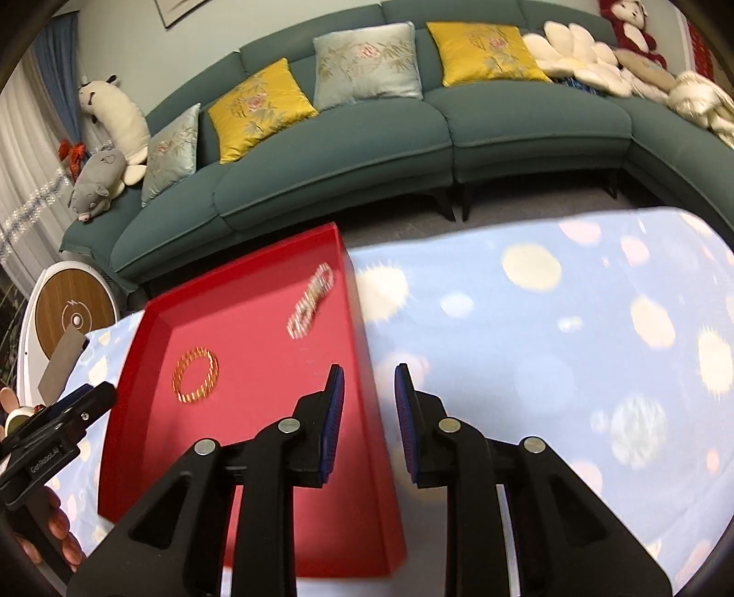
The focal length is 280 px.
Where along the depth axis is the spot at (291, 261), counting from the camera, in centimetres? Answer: That's 24.3 cm.
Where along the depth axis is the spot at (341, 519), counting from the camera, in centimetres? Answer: That's 12.4 cm.
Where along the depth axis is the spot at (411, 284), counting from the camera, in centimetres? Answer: That's 22.7 cm.
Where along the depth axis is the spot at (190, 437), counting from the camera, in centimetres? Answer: That's 18.3 cm.
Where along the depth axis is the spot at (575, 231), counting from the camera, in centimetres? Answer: That's 21.1 cm.
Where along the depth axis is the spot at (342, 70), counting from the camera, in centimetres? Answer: That's 79.8 cm.
